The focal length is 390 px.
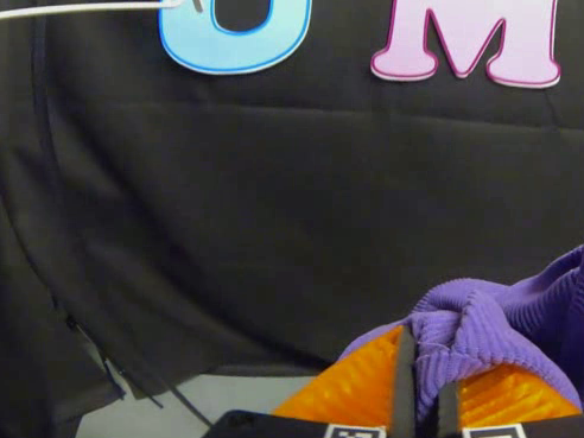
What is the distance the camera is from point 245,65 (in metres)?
0.595

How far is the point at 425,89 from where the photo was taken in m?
0.543

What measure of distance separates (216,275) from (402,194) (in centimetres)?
44.5

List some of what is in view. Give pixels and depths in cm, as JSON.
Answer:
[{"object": "purple ribbed knit garment", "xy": [582, 297], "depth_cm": 9.7}]

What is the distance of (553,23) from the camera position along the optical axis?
0.441 metres

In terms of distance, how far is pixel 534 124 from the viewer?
531 millimetres

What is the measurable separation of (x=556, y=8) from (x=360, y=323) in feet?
2.700

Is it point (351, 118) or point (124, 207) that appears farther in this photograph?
point (124, 207)

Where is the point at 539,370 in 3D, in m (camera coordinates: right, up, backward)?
(0.069, -0.059, -0.092)

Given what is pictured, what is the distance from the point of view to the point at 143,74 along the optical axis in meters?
0.632

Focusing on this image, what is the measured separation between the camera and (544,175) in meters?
0.570

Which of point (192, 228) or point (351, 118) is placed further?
point (192, 228)

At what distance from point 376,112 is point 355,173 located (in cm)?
12.5

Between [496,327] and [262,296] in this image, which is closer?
[496,327]

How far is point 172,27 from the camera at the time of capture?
23.28 inches

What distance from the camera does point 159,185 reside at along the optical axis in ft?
2.395

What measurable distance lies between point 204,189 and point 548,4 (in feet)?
2.412

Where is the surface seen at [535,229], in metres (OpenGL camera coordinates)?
(0.464, -0.041, -0.627)
